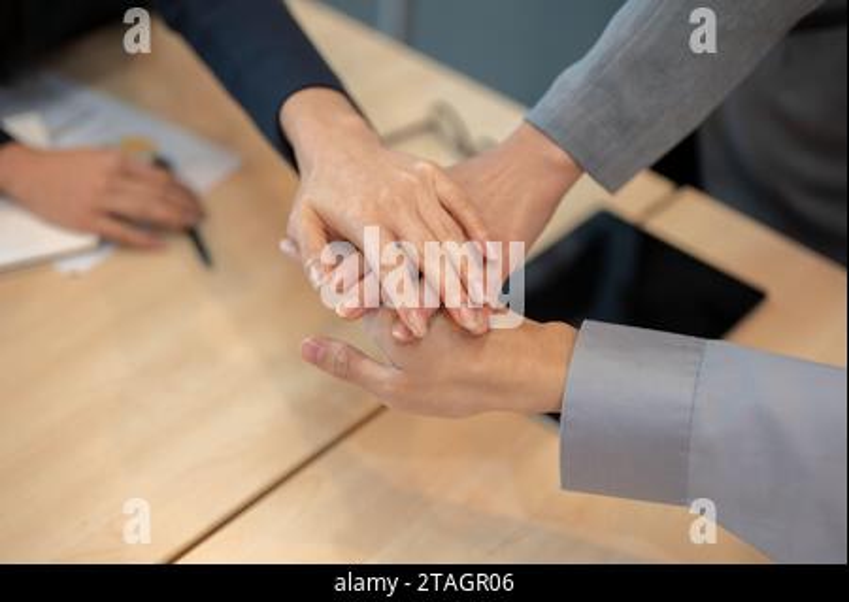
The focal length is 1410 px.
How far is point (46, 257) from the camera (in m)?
1.21
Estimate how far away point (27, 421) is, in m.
1.09
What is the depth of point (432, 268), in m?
1.07
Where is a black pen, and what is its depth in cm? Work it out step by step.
Pixel: (191, 229)
Edge pixels: (157, 155), (210, 267)
Apparent size = √((210 − 157)² + (267 − 155)²) = 124 px
True size ≈ 11.0 cm
Depth = focal length × true size ÷ apparent size = 1410 × 11.0 ÷ 124 = 125.1 cm
